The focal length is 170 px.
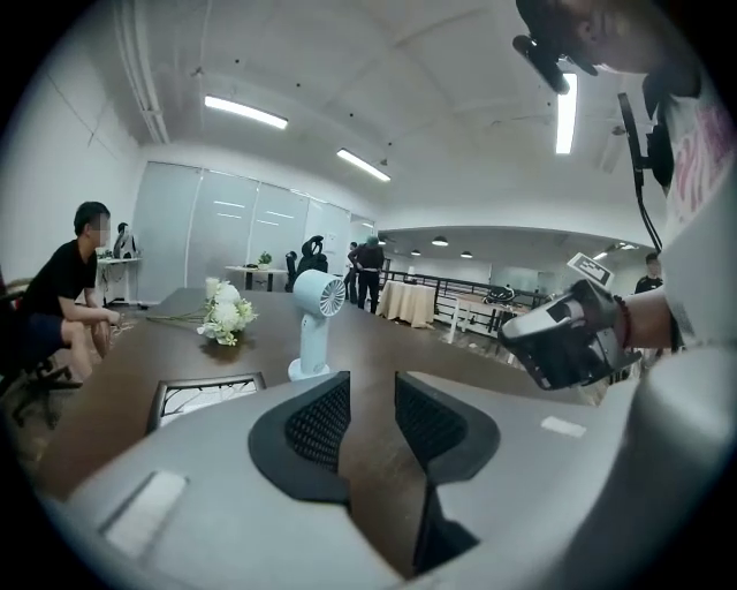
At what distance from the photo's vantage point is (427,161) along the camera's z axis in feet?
11.15

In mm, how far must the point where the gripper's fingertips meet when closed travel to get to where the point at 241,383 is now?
209

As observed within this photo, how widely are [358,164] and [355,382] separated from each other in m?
3.45

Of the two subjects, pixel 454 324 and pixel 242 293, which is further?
pixel 454 324

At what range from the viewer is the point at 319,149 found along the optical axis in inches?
125.69

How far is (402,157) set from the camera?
341.1 cm

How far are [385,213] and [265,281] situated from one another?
3.71 meters

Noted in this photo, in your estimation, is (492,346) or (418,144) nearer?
(492,346)

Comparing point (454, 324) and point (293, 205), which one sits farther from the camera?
point (293, 205)

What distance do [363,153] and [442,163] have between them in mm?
1820

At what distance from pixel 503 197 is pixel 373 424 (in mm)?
4046

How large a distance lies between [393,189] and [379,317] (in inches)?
196.67

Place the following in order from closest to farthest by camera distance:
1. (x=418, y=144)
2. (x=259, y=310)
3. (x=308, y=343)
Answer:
(x=308, y=343)
(x=259, y=310)
(x=418, y=144)

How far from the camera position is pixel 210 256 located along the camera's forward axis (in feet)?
7.49

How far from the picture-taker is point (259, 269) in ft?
7.69

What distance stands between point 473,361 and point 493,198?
3788mm

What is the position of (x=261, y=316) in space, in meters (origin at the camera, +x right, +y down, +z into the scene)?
(-0.330, 0.079, 0.472)

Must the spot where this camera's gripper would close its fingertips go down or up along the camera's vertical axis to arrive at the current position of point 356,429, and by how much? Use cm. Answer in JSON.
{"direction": "down", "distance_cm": 11.3}

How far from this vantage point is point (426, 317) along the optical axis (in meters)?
3.25

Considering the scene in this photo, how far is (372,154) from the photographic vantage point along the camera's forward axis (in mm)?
3341

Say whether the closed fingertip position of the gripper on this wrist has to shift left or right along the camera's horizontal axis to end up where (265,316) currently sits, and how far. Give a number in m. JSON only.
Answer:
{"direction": "left", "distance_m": 0.332}

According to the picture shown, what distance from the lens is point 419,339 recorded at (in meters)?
0.52

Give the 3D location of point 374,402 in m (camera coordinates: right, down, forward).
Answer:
(0.005, 0.163, 0.226)

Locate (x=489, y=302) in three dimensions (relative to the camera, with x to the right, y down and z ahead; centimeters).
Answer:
(158.5, 16.5, 206.6)

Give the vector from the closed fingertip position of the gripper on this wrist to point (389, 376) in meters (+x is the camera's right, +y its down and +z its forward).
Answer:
(0.026, 0.105, 0.190)

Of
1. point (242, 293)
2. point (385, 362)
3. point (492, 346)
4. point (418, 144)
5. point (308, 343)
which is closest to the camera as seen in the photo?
point (308, 343)

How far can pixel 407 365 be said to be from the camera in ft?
1.14
